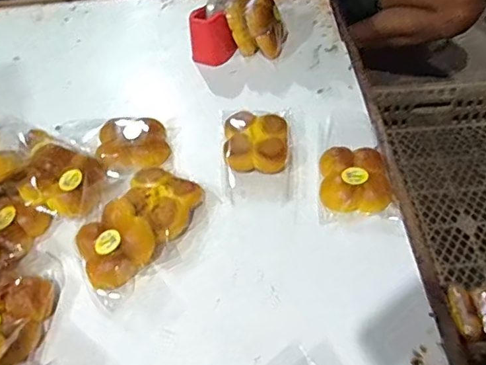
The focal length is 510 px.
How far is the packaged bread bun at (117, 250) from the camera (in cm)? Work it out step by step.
Edge pixels: (86, 272), (148, 220)
Physical size ≈ 11.7 cm
Size in pixels = √((148 - 86)² + (272 - 220)²) = 81 px
Depth = focal length × physical size / size in pixels = 510 × 11.7 / 81 = 73.7 cm
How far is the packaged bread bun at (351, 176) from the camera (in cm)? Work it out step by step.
Edge pixels: (319, 193), (393, 193)
Physical size ≈ 11.7 cm
Size in pixels = 393 - 319 = 74 px
Depth = focal length × physical size / size in pixels = 510 × 11.7 / 74 = 80.6 cm
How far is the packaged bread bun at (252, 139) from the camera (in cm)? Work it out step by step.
Edge pixels: (223, 144), (289, 144)
Physical size ≈ 10.9 cm
Size in pixels = 289 - 223 = 66 px
Depth = focal length × physical size / size in pixels = 510 × 10.9 / 66 = 84.2 cm
